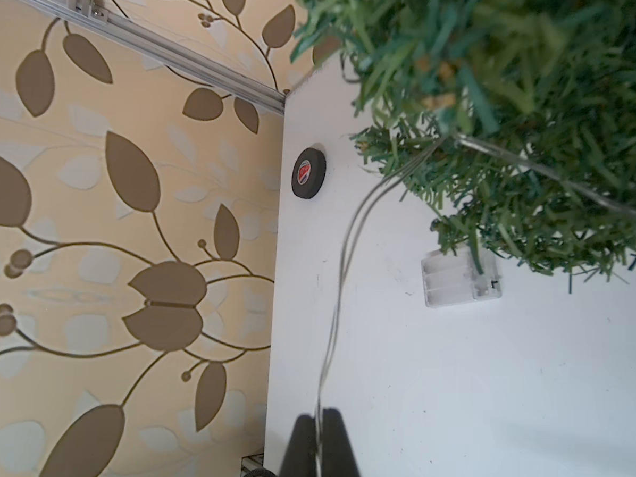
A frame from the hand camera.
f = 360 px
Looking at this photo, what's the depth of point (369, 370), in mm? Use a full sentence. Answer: Seen from the camera, point (369, 370) lies at a depth of 477 mm.
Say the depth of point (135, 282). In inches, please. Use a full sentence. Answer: Along the camera's viewing axis, point (135, 282) is 25.3 in out.
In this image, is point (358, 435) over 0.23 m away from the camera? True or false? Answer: True.
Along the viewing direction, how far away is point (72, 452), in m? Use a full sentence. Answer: Point (72, 452) appears at a camera distance of 0.556 m.
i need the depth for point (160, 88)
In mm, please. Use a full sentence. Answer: Relative to the camera, point (160, 88) sits at a depth of 724 mm.
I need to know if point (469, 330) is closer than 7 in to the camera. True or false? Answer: False.
